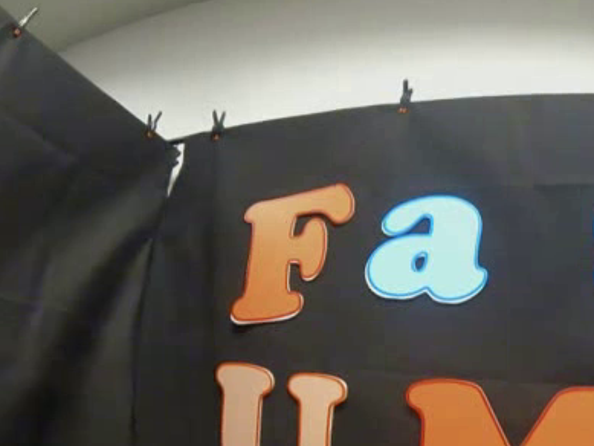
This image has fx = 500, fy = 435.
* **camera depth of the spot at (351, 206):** 107.7 centimeters
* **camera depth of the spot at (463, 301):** 82.1 centimeters
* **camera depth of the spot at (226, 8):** 248.2 centimeters
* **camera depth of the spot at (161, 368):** 114.7 centimeters
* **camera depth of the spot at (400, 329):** 86.3 centimeters
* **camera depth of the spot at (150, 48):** 264.0 centimeters
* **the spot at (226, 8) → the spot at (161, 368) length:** 215.8 centimeters
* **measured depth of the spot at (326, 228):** 108.2 centimeters
